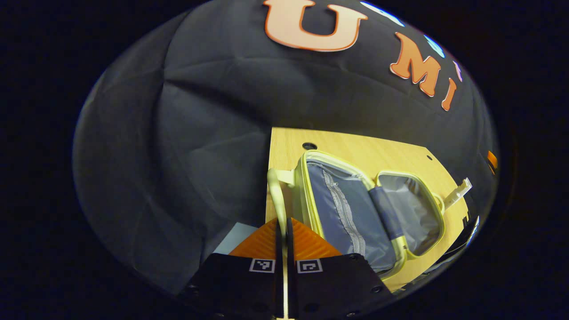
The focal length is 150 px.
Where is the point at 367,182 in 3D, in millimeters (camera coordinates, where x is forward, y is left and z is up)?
(314, -213, -58)

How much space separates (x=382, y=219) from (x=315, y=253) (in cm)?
25.8

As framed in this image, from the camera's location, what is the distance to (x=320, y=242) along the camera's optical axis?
94mm

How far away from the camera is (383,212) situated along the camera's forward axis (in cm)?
24.0

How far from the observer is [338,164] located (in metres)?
0.30

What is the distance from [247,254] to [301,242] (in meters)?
0.04

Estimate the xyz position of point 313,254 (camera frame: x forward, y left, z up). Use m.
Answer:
(0.076, -0.020, -0.072)

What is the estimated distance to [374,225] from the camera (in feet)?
0.72

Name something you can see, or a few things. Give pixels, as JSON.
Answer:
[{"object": "wooden table", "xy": [369, 151]}, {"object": "pale yellow suitcase", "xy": [355, 208]}]

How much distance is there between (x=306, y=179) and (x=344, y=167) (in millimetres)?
157

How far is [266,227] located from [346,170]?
0.26 meters

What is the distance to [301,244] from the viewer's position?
0.09 metres

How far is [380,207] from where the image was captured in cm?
25.1

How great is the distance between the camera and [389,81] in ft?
1.13

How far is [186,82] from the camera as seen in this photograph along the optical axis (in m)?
0.32
